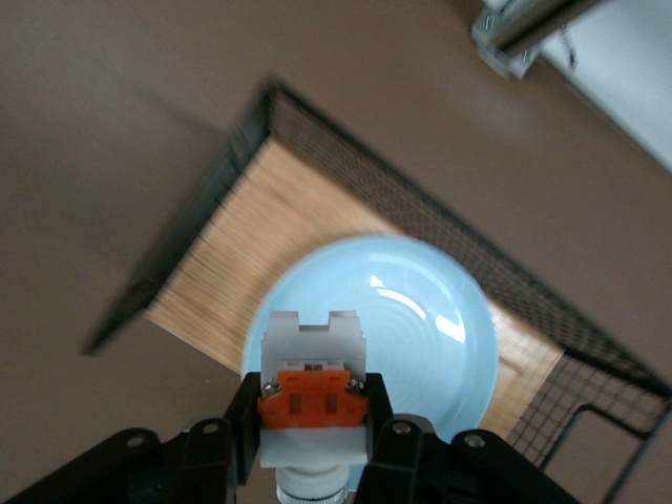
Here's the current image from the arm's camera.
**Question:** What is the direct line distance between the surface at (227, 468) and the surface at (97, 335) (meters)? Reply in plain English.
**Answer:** Straight-line distance, the surface at (227, 468) to the surface at (97, 335): 0.391 m.

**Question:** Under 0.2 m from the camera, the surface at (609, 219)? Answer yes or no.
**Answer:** no

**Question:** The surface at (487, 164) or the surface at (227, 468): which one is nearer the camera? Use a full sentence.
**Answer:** Of the two, the surface at (487, 164) and the surface at (227, 468), the one nearest the camera is the surface at (227, 468).

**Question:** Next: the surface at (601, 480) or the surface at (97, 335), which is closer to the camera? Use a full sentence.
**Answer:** The surface at (601, 480) and the surface at (97, 335) differ in depth, and the closer of them is the surface at (97, 335).

